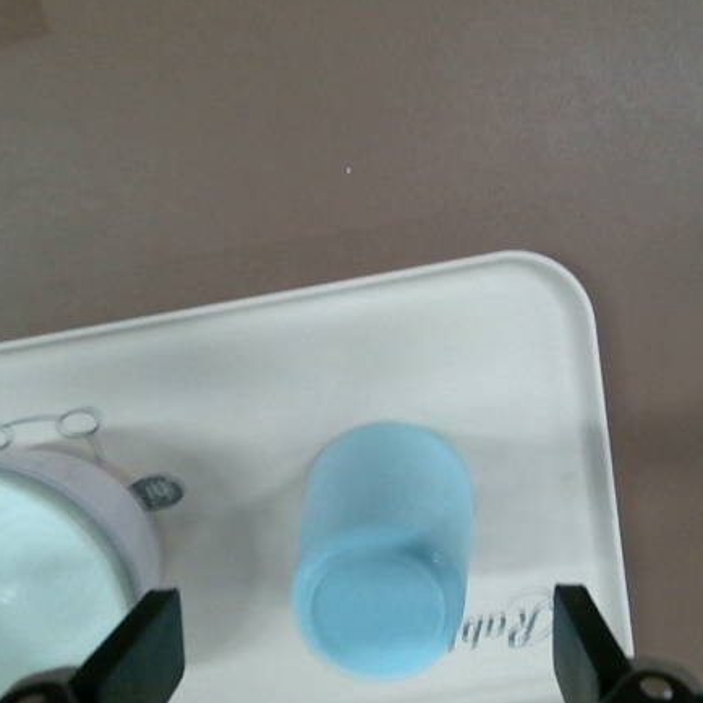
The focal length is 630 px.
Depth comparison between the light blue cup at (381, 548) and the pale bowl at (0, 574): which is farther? The pale bowl.
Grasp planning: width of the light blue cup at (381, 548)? Approximately 5.8 centimeters.
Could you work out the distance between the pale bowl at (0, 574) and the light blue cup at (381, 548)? Approximately 19.0 centimeters.
